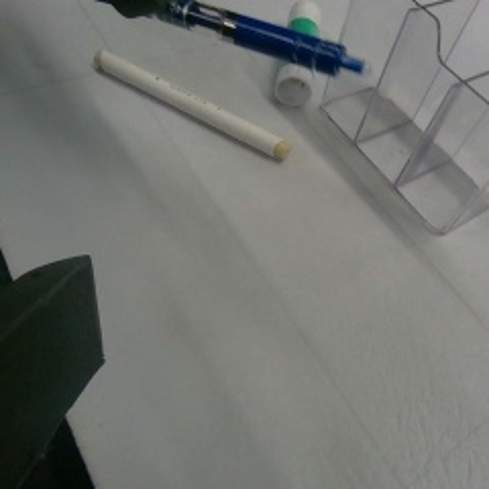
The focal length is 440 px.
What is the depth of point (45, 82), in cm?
28.4
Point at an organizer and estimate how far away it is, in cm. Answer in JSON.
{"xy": [416, 117], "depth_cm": 24.0}
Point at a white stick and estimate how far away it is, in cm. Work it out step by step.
Location: (188, 102)
Edge pixels: (97, 57), (288, 153)
Size in pixels = √((288 − 97)² + (153 − 57)²) = 214 px
True size ≈ 14.4 cm
Depth = focal length × true size / size in pixels = 440 × 14.4 / 214 = 29.6 cm
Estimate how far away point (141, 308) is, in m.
0.216
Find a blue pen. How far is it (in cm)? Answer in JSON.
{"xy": [265, 37], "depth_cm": 17.2}
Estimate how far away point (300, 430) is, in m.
0.197
